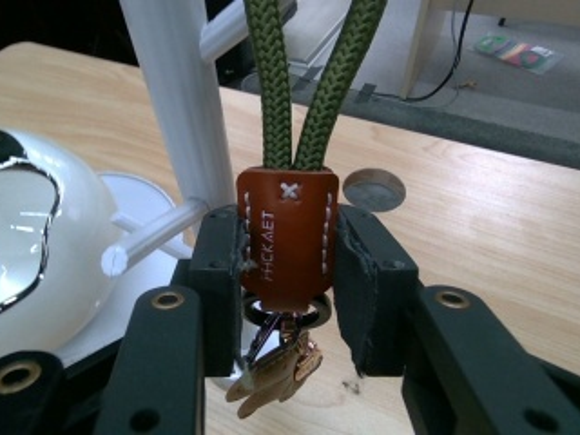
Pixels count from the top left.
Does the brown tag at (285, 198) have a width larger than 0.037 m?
no
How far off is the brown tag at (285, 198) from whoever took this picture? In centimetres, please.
about 8.6 cm
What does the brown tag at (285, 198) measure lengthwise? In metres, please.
about 0.031 m
